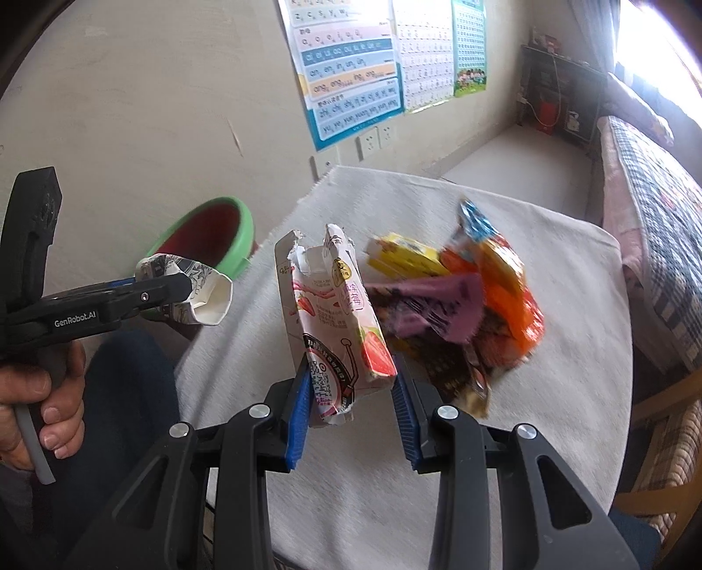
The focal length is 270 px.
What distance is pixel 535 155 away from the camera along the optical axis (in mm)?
1242

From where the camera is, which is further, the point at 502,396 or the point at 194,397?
the point at 194,397

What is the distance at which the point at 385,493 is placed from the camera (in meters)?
0.185

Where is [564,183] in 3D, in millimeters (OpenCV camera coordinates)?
(1195, -636, 1062)

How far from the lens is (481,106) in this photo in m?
1.081

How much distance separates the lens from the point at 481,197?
1.219 ft

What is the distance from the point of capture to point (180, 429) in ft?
0.198

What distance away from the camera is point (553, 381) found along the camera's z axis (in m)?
0.209

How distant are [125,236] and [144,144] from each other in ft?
0.638

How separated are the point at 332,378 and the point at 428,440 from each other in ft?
0.158

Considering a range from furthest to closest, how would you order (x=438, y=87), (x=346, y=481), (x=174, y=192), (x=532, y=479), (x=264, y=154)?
(x=438, y=87) → (x=264, y=154) → (x=174, y=192) → (x=346, y=481) → (x=532, y=479)

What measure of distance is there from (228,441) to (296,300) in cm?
7.1

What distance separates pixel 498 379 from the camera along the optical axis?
0.225 m

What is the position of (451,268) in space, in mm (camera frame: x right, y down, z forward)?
(82, -23, 211)

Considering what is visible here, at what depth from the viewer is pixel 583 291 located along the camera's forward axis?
25.4 centimetres

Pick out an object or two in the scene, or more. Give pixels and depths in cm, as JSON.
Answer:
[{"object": "table", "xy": [366, 489], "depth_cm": 18.9}, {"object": "orange wrapper", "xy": [505, 290], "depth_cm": 18.4}, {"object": "torn strawberry carton", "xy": [338, 325], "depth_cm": 11.1}, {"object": "yellow box", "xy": [402, 261], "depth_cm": 25.9}, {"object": "purple wrapper", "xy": [443, 307], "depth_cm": 20.6}]

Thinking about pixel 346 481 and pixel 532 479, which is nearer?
pixel 532 479

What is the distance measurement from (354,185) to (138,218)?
0.449 m
